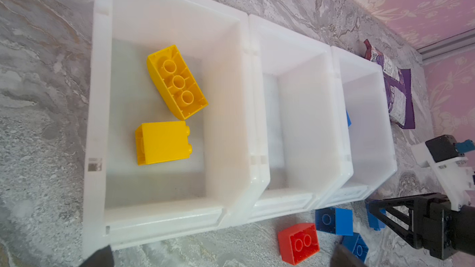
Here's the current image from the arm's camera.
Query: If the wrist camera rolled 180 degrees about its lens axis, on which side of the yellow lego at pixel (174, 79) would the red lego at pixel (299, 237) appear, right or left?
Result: left
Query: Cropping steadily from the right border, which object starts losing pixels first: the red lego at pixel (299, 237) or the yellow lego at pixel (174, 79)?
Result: the red lego
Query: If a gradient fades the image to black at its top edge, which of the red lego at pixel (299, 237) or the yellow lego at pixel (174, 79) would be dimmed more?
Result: the yellow lego
